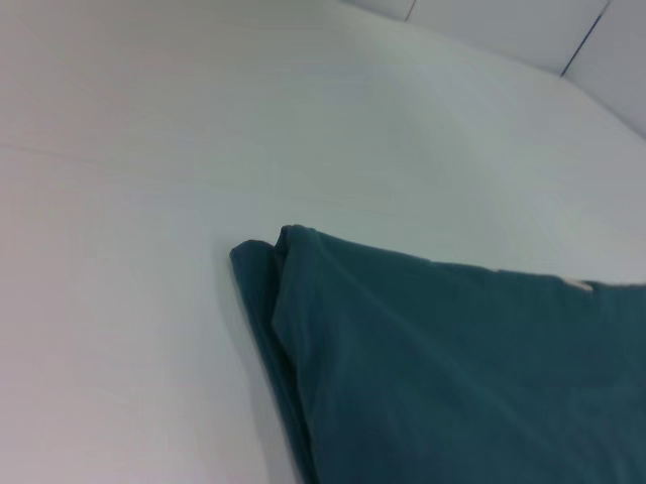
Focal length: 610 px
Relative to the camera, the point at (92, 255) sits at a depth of 0.308 m.
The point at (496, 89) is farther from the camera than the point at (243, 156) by 0.474 m.
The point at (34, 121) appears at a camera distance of 0.379 m.
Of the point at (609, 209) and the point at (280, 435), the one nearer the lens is the point at (280, 435).
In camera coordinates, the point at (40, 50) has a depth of 0.453 m.
